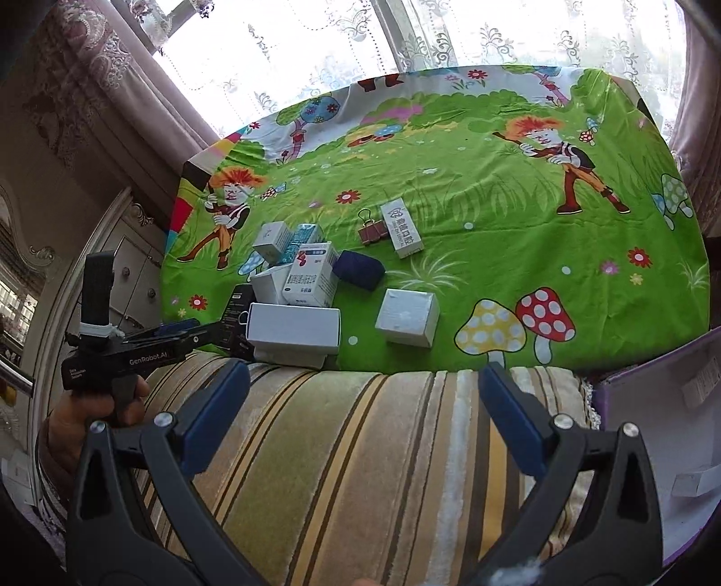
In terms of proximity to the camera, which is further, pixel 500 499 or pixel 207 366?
pixel 207 366

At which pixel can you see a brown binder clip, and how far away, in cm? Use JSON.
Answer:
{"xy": [372, 232], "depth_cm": 33.0}

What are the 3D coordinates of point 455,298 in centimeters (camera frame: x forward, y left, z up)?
(25.8, -8.7, -1.7)

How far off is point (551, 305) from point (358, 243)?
23.2 centimetres

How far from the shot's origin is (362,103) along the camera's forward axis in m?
0.556

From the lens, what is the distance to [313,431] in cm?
16.0

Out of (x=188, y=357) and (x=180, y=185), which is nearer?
(x=188, y=357)

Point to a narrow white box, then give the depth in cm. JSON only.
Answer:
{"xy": [402, 228], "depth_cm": 30.6}

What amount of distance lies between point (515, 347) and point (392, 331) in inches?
4.33

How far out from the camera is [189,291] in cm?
39.2

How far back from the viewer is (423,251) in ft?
0.985

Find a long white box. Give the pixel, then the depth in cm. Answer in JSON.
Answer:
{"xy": [295, 327], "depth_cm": 23.5}

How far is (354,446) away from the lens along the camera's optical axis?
14.4cm

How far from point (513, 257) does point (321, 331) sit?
202mm

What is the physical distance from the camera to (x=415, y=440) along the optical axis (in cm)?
13.8

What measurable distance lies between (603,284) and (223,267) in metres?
0.531

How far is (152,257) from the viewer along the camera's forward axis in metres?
0.667

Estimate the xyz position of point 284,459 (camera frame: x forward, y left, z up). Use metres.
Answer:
(0.145, 0.051, -0.114)

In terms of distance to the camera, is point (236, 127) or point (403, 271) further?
point (236, 127)

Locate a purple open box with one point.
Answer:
(663, 451)

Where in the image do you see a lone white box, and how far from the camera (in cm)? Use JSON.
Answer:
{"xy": [408, 318], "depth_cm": 22.6}

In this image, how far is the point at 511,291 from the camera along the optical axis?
0.238m
